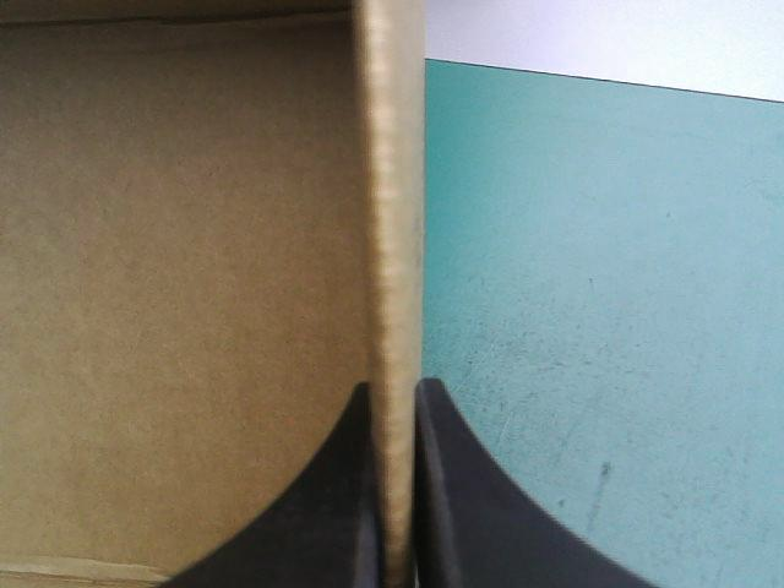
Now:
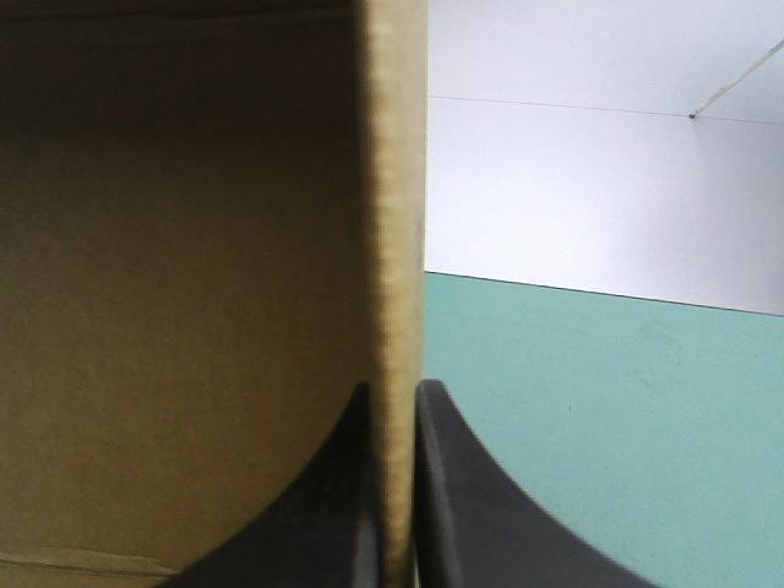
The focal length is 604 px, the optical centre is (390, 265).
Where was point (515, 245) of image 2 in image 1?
[638, 41]
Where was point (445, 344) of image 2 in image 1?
[537, 147]
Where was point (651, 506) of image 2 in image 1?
[731, 315]
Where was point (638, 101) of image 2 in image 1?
out of view
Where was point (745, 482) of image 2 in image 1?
out of view
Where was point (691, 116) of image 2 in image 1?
out of view
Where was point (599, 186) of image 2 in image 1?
out of view
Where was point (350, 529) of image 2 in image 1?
on the gripper
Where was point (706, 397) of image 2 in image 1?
out of view
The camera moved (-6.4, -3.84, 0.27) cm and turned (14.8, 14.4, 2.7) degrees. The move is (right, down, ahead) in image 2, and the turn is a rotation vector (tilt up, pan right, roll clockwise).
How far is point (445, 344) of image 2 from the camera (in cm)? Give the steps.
Same point in image 1: (537, 147)
Lens distortion: small
With the camera's turn undone = (537, 147) rotated by (-14.8, -14.4, -2.7) degrees = (379, 303)
Parallax in x = 379 − 445 = -66 px
Pixels from centre = 379 − 390 = -11 px
Depth = (focal length × move right − pixels from centre × move ahead) / parallax = (604 × (-6.4) − (-11) × 0.27) / (-66) = (-3865.6 − (-2.97)) / (-66) = -3862.63 / (-66) = 58.5 cm
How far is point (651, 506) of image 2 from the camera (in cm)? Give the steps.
Same point in image 1: (731, 315)
Lens distortion: small
With the camera's turn undone = (731, 315) rotated by (-14.8, -14.4, -2.7) degrees = (569, 454)
Parallax in x = 569 − 651 = -82 px
Pixels from centre = 569 − 390 = 179 px
Depth = (focal length × move right − pixels from centre × move ahead) / parallax = (604 × (-6.4) − 179 × 0.27) / (-82) = (-3865.6 − 48.33) / (-82) = -3913.93 / (-82) = 47.7 cm
